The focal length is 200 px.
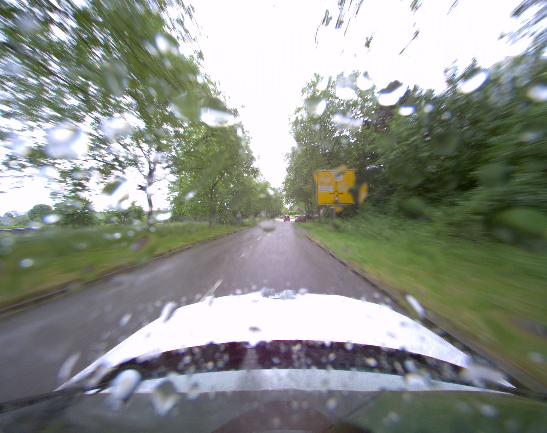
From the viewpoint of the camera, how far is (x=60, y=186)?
17082 mm

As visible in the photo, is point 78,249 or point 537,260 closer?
point 537,260

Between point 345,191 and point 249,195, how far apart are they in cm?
2067

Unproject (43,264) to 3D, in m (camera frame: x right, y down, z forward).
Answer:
(-6.70, 1.40, 5.86)

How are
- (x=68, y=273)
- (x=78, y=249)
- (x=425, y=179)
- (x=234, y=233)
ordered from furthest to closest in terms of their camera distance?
(x=234, y=233), (x=425, y=179), (x=78, y=249), (x=68, y=273)

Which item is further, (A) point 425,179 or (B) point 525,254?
(A) point 425,179

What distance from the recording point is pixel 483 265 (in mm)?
5023

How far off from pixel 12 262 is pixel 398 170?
619 inches

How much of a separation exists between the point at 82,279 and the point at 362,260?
7323 mm

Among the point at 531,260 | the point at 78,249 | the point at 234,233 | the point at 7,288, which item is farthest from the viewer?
the point at 234,233

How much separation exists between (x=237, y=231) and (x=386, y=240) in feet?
54.7

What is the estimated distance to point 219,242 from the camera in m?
13.2

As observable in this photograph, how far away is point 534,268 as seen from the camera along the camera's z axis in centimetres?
441

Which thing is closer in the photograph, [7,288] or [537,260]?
[7,288]

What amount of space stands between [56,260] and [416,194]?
659 inches

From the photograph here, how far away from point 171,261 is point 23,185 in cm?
969

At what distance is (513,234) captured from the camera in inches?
238

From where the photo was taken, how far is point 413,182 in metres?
11.7

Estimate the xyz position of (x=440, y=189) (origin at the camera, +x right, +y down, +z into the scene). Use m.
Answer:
(8.33, -1.31, 10.46)

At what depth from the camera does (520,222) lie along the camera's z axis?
6.06m

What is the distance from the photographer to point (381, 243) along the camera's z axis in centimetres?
871

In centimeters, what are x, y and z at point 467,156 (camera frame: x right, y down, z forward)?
(1170, -355, 1261)

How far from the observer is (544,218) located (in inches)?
217
